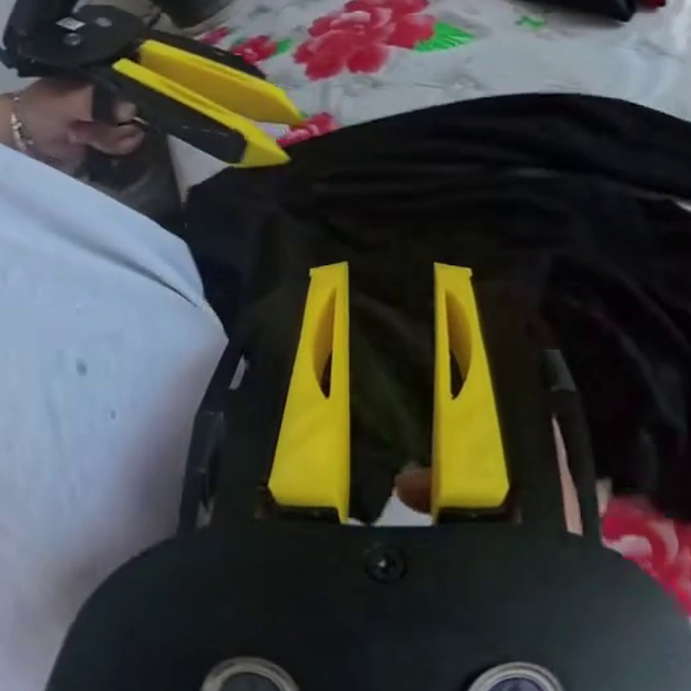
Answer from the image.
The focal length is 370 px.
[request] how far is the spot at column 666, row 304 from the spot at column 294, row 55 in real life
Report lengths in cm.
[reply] 52.7 centimetres
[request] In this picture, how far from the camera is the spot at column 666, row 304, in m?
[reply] 0.197 metres
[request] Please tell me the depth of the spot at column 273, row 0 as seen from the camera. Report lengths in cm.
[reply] 47.8 centimetres
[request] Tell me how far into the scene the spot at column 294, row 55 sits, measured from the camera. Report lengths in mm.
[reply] 406 millimetres
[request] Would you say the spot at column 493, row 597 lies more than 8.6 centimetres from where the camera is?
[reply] no
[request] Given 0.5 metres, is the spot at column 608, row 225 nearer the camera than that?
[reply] yes
